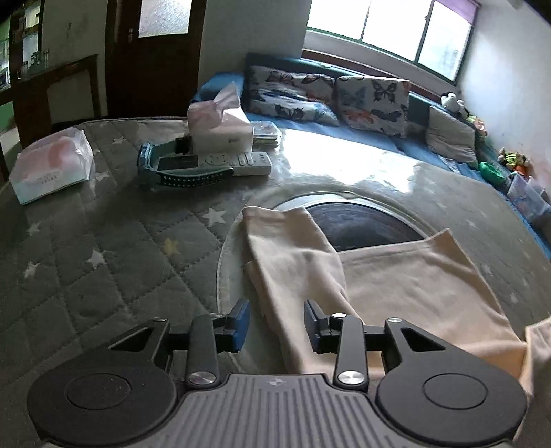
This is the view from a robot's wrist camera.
> Is the camera more than 10 in away from the point at (x=178, y=359)? Yes or no?
No.
> What's the distance from my viewpoint to the point at (x=188, y=300), in inches? Roughly is fine.
8 in.
> what is distance of the point at (x=314, y=203) to the camera
Answer in inches. Roughly is fine.
13 in.
